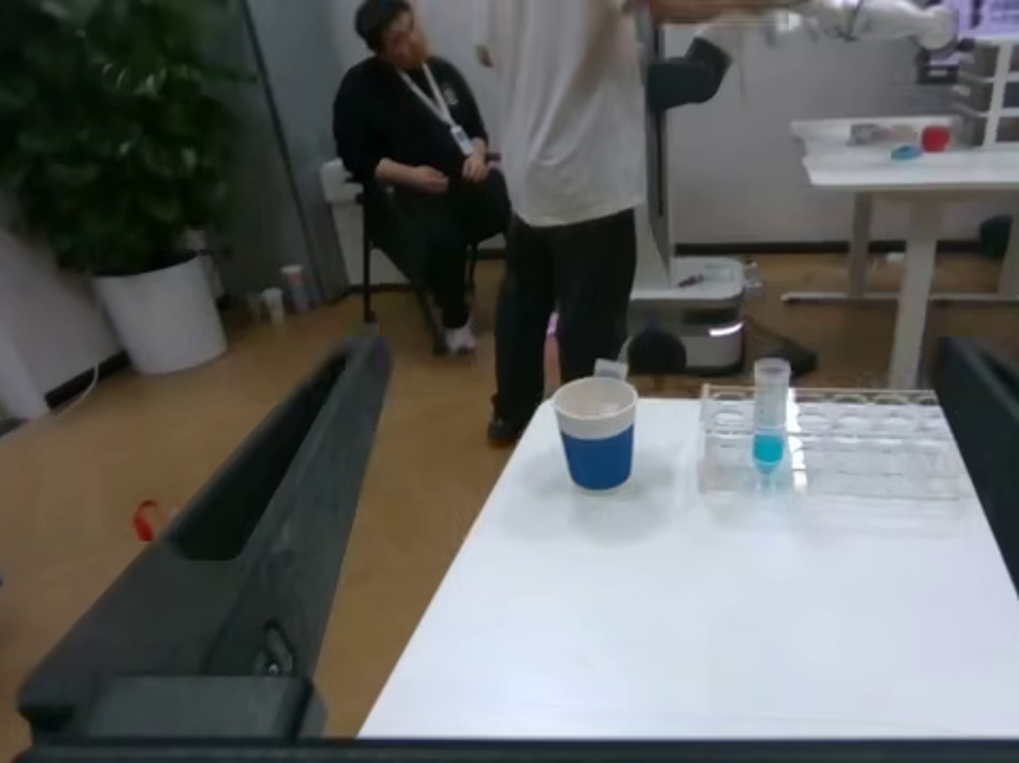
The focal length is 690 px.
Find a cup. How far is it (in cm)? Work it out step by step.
Location: (597, 401)
Edge pixels: (595, 378), (595, 491)
Span in the image = 491 − 378 = 113 px
Physical span ≈ 10.6 cm
Distance from the camera = focal length × physical span ÷ span in the image = 690 × 10.6 ÷ 113 = 64.7 cm
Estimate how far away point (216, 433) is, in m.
2.26
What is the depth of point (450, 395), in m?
2.38
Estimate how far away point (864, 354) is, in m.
2.45
